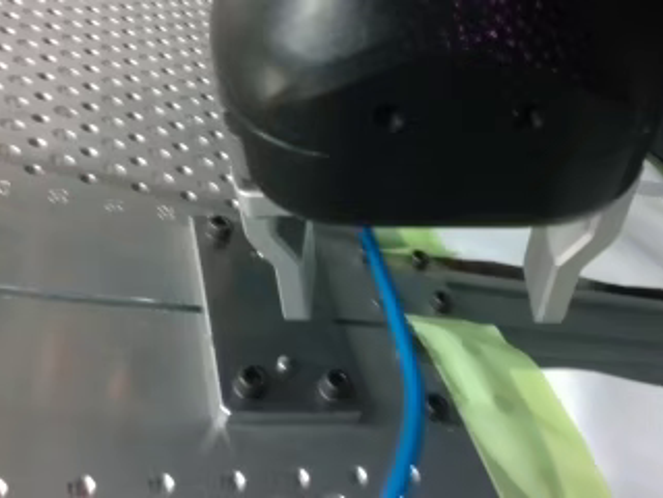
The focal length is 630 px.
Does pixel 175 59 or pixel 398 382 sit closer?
pixel 398 382

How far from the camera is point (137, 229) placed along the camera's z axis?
25.5cm

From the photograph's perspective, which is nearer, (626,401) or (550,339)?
(626,401)

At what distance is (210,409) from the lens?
19.8 cm

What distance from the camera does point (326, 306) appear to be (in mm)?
256

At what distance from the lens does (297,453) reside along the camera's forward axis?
196 mm

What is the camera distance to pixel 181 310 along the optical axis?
0.228 meters

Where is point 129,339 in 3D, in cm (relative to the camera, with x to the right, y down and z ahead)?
(-6.5, 2.9, 21.0)

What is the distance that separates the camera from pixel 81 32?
37.2 centimetres

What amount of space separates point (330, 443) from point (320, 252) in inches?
4.12

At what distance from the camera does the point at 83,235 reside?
241mm

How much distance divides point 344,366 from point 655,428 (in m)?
0.148

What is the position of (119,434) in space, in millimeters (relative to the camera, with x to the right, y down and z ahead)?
(-59, 52, 181)

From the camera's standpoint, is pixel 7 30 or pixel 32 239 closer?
pixel 32 239

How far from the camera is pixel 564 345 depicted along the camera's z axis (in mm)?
320

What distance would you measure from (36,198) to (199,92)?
0.473 ft

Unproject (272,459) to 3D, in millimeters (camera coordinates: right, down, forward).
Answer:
(-18, 64, 191)

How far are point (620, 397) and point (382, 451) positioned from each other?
0.421 ft

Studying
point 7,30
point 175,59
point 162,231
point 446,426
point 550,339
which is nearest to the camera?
point 446,426

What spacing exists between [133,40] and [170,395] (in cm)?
26.2

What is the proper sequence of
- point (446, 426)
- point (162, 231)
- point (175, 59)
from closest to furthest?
1. point (446, 426)
2. point (162, 231)
3. point (175, 59)

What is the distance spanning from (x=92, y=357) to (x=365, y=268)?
13.0 cm

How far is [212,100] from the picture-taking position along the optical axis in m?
0.367
